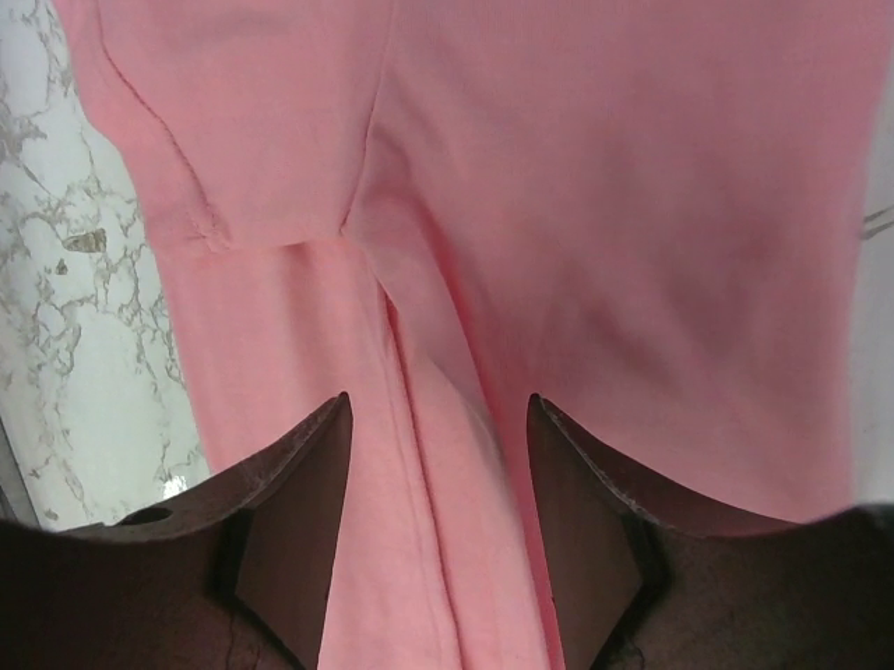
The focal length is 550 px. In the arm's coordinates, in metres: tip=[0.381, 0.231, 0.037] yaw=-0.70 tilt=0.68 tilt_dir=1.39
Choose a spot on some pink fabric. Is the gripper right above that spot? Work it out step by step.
Pink fabric: at (449, 210)
Where the gripper would land: (459, 389)
Gap right in the picture ≈ -0.003 m
Gap up in the picture ≈ 0.053 m
Picture right, in the arm's axes = (cos(yaw), sin(yaw)) = (cos(-0.70), sin(-0.70)) = (0.765, -0.644)
Picture up, in the arm's axes = (-sin(yaw), cos(yaw)) = (0.644, 0.765)
Move = gap right * picture right + gap up * picture up = -0.003 * (0.765, -0.644) + 0.053 * (0.644, 0.765) = (0.032, 0.042) m
Target = tip + move = (0.381, 0.231) + (0.032, 0.042) = (0.413, 0.273) m
Distance to move = sqrt(0.032^2 + 0.042^2) = 0.053 m
Lined up (within 0.02 m)? 0.053 >= 0.02, so no
